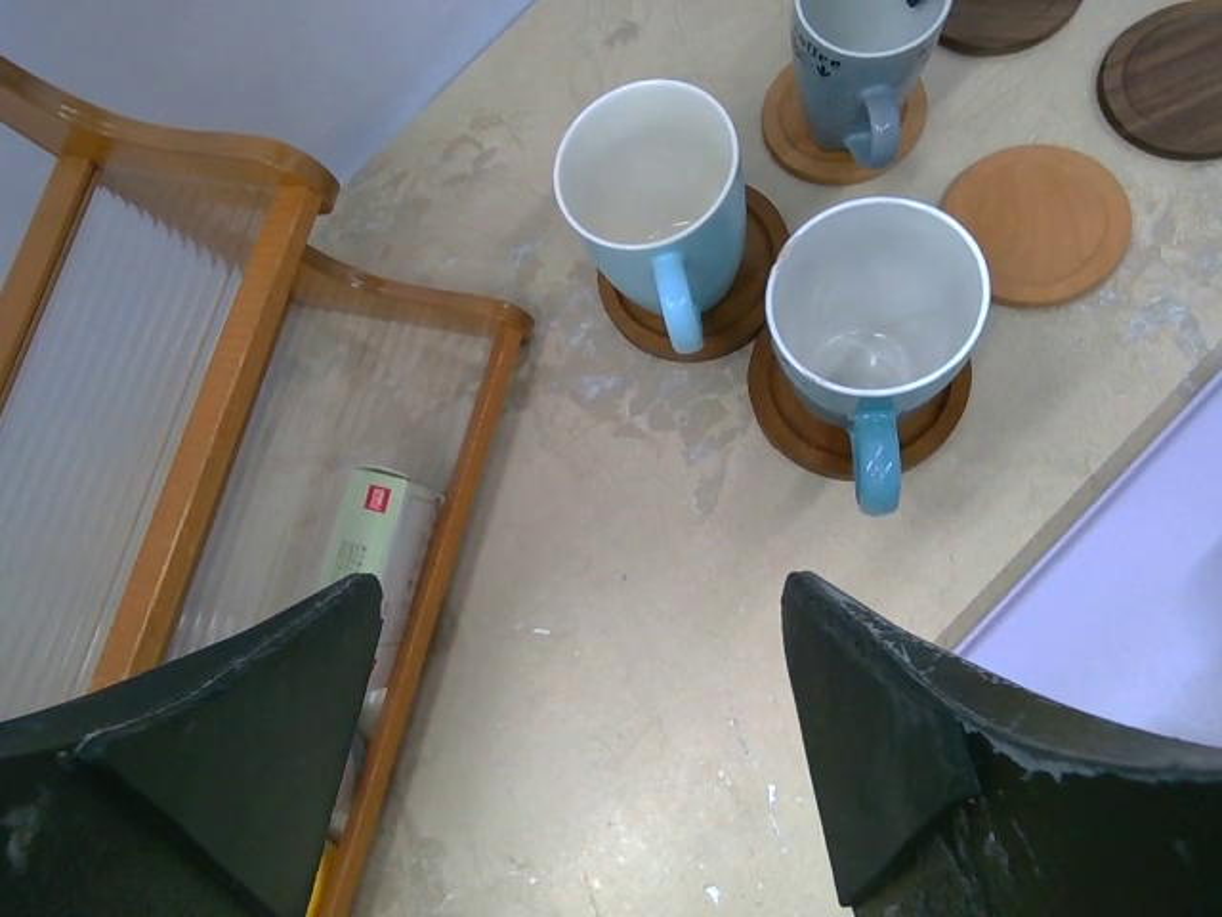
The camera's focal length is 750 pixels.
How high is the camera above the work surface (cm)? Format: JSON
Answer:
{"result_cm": 38.7}
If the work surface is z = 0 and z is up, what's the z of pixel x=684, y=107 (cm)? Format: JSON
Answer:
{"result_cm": 10.1}
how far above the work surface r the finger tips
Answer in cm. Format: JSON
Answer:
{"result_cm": 24.3}
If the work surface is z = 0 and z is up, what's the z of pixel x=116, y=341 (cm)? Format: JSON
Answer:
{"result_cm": 14.7}
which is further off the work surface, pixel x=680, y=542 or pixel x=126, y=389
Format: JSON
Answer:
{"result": "pixel x=126, y=389"}
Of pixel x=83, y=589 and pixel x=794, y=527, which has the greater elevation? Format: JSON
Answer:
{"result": "pixel x=83, y=589"}
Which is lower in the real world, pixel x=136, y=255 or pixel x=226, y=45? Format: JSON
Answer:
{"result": "pixel x=226, y=45"}
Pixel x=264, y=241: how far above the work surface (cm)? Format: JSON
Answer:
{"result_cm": 15.7}
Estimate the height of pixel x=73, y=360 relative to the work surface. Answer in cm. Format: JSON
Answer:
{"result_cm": 15.2}
